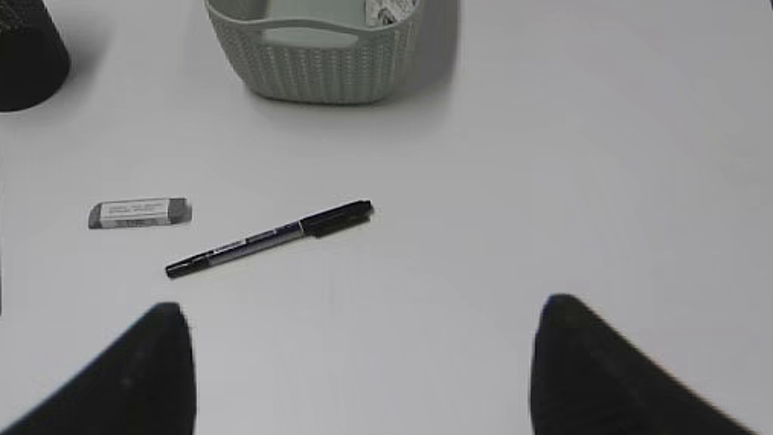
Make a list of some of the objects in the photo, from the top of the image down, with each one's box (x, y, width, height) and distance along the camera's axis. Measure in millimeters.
- small gray eraser: [87, 198, 105, 31], 490 mm
- black marker pen: [166, 200, 208, 78], 489 mm

